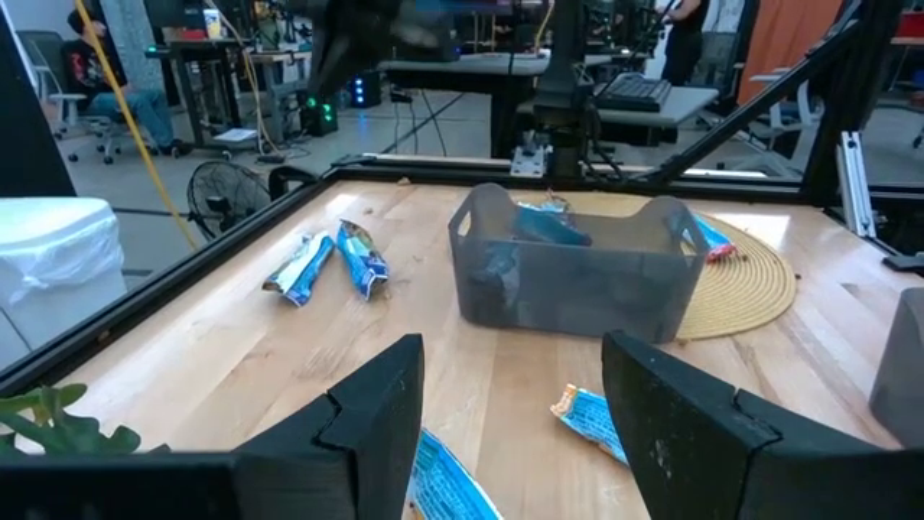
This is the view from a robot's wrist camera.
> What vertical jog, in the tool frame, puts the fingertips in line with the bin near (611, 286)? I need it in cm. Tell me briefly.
The gripper should go 8 cm down.
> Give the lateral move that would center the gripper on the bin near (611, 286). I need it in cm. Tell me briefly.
Best guess: 10 cm right.
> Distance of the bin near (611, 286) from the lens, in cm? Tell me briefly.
I'd say 35 cm.
